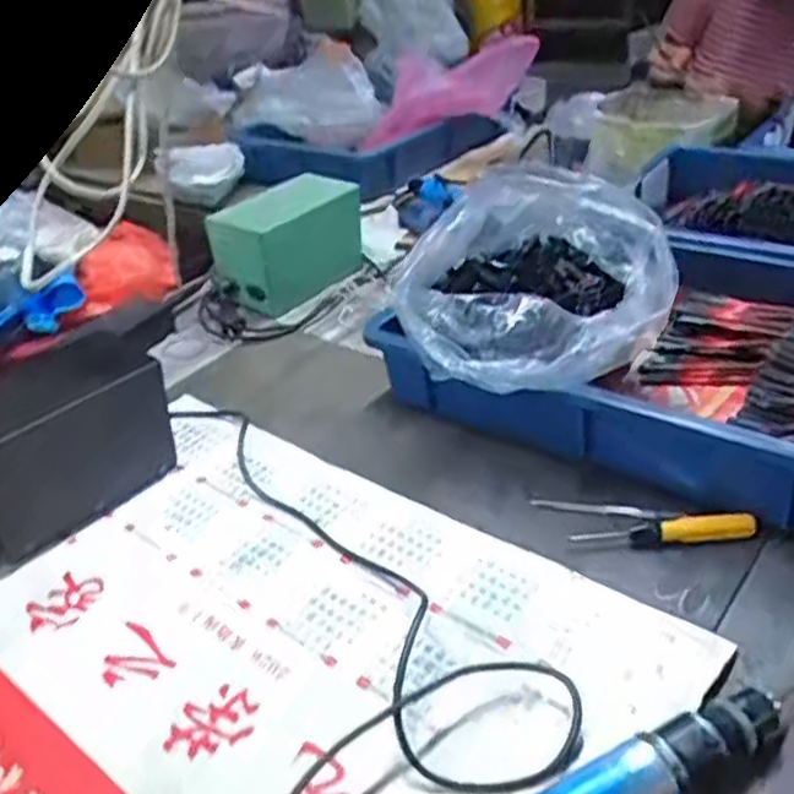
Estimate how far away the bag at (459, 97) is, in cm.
136.2
